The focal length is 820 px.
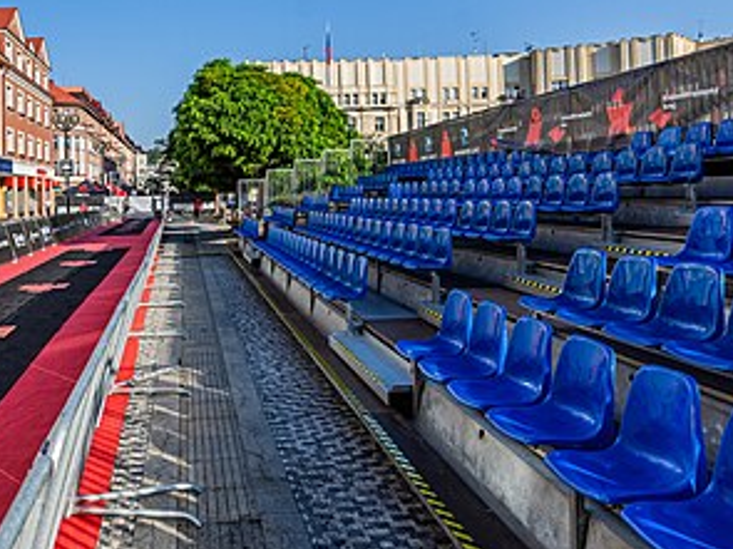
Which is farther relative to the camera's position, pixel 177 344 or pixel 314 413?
pixel 177 344

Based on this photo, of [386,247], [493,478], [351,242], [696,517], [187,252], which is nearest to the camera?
[696,517]

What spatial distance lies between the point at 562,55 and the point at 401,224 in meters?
52.6

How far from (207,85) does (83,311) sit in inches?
1327

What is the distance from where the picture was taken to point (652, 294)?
23.1 feet

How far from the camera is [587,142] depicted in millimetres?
19789

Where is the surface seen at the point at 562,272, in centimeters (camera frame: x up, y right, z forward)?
(1, 231, 1067)

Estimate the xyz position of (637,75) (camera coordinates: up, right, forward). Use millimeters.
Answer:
(3929, 5238, 18072)

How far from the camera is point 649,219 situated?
41.5 feet

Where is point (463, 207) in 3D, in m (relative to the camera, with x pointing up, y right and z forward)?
(1.05, 1.46, 13.72)

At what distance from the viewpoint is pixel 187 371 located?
9896mm

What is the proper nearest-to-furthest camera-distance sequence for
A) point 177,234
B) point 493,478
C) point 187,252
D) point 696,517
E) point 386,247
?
point 696,517 → point 493,478 → point 386,247 → point 187,252 → point 177,234

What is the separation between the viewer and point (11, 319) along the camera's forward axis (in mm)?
13524

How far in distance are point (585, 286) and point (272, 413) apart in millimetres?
3101

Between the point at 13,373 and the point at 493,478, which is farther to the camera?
the point at 13,373

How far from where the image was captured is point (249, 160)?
148 feet

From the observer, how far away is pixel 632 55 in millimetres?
72450

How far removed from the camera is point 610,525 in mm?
4047

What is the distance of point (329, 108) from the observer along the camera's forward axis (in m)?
75.2

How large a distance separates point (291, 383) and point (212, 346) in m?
2.69

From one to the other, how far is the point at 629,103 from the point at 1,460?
15.5m

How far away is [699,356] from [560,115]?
53.5 ft

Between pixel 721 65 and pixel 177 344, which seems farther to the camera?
pixel 721 65
